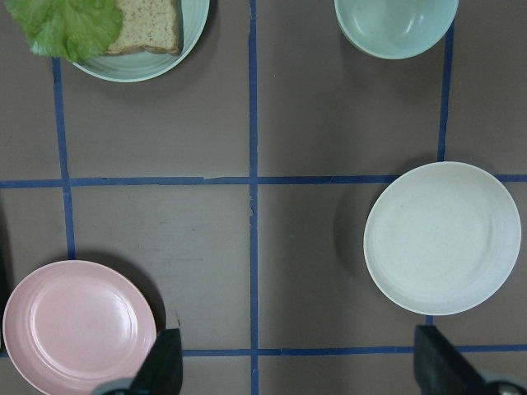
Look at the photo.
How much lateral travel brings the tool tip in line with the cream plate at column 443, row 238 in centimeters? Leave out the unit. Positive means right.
22.0
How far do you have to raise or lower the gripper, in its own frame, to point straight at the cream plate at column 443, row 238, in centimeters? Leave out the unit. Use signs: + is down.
3.3
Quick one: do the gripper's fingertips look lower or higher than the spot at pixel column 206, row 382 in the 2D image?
higher
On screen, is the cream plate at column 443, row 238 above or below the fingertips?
above
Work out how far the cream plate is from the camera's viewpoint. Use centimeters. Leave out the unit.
50.5
